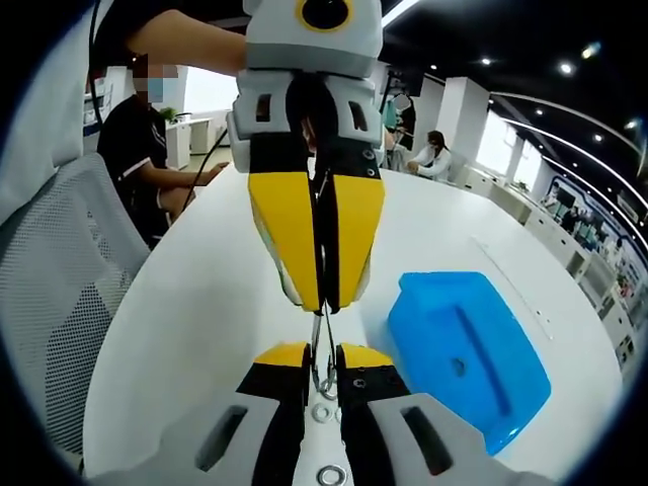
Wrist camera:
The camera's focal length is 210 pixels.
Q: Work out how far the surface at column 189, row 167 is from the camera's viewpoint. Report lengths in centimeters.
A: 272.9
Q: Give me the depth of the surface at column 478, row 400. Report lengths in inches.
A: 4.6
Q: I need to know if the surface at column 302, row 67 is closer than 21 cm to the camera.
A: Yep
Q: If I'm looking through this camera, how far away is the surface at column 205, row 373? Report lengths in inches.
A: 4.8
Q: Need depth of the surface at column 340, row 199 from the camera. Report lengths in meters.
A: 0.073
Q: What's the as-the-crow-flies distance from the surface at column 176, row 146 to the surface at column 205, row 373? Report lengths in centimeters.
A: 341.8
